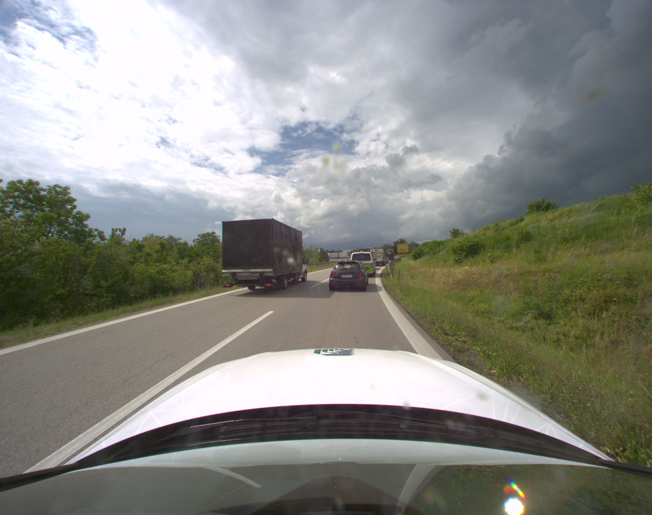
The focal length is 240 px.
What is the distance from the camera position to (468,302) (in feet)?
28.3

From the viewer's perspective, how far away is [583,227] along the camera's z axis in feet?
42.7

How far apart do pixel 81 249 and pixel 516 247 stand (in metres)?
26.3

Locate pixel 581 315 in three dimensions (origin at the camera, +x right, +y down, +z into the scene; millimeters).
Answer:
(5689, 1324, 5533)

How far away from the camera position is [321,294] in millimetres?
10287

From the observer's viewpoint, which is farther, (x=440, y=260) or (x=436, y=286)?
(x=440, y=260)

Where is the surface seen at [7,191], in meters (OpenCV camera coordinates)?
(-17.55, -3.44, 13.24)

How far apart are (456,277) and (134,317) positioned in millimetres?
13038

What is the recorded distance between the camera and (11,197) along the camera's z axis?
44.0 feet

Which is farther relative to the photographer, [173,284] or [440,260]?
[440,260]

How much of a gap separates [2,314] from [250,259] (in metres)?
8.17

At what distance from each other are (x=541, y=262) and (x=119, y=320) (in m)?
14.4

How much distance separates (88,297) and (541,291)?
18147 mm

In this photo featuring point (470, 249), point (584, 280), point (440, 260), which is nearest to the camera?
point (584, 280)

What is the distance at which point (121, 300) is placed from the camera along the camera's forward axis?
1281 cm

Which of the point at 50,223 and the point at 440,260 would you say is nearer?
the point at 50,223

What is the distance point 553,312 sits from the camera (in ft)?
19.3

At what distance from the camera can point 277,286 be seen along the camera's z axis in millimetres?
11580

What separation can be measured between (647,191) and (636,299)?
56.4 feet

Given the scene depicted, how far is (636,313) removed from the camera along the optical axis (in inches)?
193

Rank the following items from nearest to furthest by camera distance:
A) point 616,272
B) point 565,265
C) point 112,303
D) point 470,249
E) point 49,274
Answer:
point 616,272 < point 565,265 < point 49,274 < point 112,303 < point 470,249

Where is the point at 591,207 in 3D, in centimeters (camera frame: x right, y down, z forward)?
(2213, -410, 2066)

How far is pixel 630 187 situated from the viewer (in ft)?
52.1
